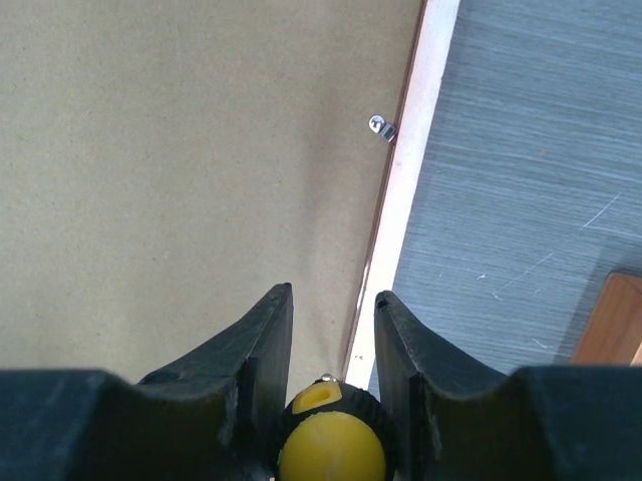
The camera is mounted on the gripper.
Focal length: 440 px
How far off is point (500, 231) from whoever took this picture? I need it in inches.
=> ~10.3 in
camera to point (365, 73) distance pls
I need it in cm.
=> ~23.0 cm
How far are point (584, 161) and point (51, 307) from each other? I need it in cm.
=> ~33.9 cm
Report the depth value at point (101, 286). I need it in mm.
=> ~276 mm
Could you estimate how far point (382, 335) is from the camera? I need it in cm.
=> ~12.0 cm
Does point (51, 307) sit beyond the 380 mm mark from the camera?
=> nope
